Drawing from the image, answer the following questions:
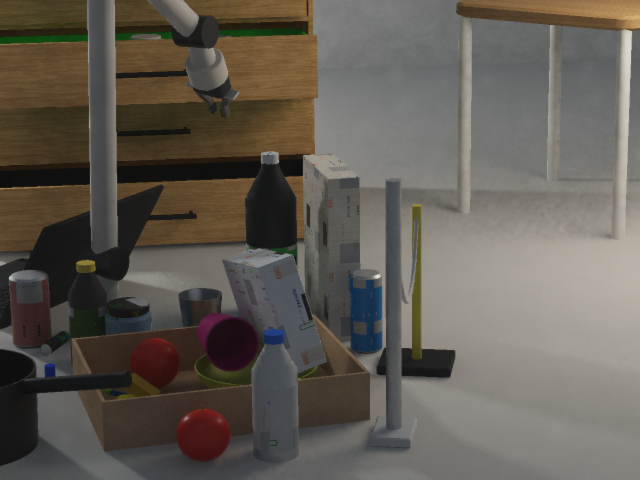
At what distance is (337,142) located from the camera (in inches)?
177.05

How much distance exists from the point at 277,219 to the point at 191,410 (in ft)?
1.712

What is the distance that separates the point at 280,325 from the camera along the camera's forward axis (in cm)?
254.1

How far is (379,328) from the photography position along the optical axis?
2.854m

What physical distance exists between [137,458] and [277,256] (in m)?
0.371

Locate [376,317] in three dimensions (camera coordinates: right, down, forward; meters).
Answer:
(0.094, 0.128, 2.844)

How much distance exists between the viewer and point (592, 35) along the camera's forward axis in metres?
5.695

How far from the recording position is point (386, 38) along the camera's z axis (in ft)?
18.419

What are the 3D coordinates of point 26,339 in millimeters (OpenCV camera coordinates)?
(-495, 168, 2899)

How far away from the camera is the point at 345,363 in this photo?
265.0 cm

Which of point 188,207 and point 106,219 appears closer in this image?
point 106,219

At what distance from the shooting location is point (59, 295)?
3127mm

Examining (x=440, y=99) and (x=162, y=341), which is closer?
(x=162, y=341)

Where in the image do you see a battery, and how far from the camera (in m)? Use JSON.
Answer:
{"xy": [54, 343], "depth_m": 2.880}

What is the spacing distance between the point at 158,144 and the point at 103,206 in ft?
2.362

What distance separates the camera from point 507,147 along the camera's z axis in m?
4.410

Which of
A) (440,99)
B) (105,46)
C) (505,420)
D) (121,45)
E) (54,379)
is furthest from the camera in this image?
(440,99)

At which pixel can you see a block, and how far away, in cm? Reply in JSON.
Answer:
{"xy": [141, 387], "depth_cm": 258.4}

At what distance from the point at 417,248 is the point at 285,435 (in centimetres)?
46.6
